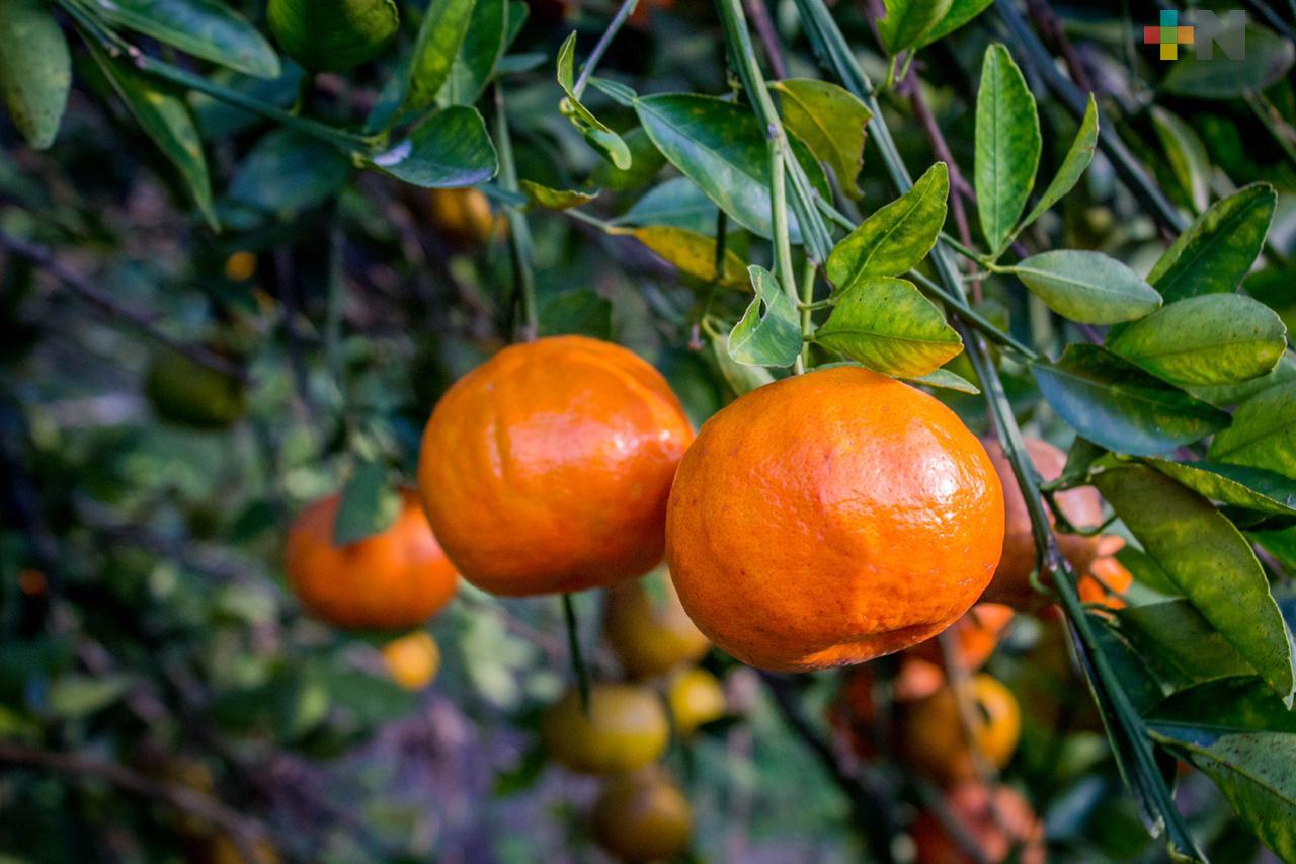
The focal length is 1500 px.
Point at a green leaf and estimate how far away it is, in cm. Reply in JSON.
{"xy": [1003, 144], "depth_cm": 33.7}
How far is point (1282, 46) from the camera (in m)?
0.43
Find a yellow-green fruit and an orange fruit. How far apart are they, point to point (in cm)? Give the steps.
Yellow-green fruit: at (606, 729), depth: about 73.0 cm
Orange fruit: at (832, 522), depth: about 28.8 cm
Gap in the image plane: about 13.9 cm
Depth gap = 73.0 - 28.8 = 44.2 cm
Total distance = sqrt(gap in the image plane^2 + depth gap^2) = sqrt(13.9^2 + 44.2^2) = 46.3 cm
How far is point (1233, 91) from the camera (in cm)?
42.9
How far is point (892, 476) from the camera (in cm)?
28.8
